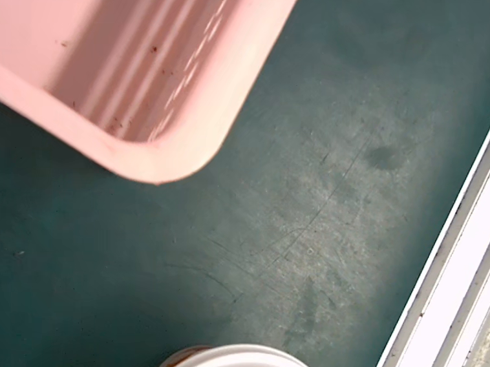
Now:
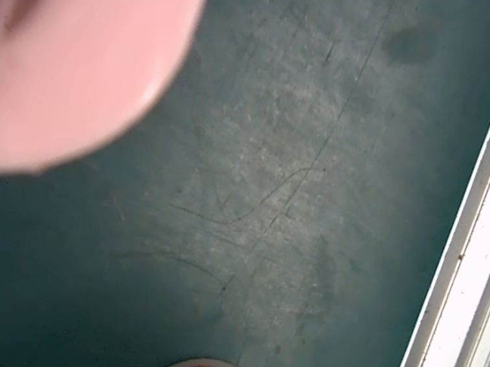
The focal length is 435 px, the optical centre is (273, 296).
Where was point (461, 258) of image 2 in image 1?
[421, 315]
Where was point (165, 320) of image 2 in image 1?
[190, 314]
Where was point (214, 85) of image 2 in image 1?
[246, 168]
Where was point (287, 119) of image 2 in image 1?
[292, 194]
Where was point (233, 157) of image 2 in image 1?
[252, 214]
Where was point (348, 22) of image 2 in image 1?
[341, 139]
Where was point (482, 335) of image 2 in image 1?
out of view
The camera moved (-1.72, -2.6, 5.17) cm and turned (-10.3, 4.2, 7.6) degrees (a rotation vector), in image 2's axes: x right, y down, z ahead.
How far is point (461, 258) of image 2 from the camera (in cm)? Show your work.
In image 1: (421, 315)
Lens distortion: small
With the camera's turn undone = (421, 315) rotated by (10.3, -4.2, -7.6) degrees = (384, 219)
Parallax in x = 384 − 461 = -77 px
Pixels from centre = 384 − 273 = 111 px
Depth = (focal length × move right − pixels from centre × move ahead) ÷ parallax = (435 × (-1.72) − 111 × 5.17) ÷ (-77) = (-748.2 − 573.87) ÷ (-77) = -1322.07 ÷ (-77) = 17.2 cm
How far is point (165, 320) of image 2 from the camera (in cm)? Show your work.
In image 1: (190, 314)
Lens distortion: small
With the camera's turn undone = (190, 314) rotated by (10.3, -4.2, -7.6) degrees = (154, 249)
Parallax in y = 249 − 320 = -71 px
Pixels from centre = 249 − 296 = -47 px
Depth = (focal length × move down − pixels from centre × move ahead) ÷ parallax = (435 × (-2.6) − (-47) × 5.17) ÷ (-71) = (-1131 − (-242.99)) ÷ (-71) = -888.01 ÷ (-71) = 12.5 cm
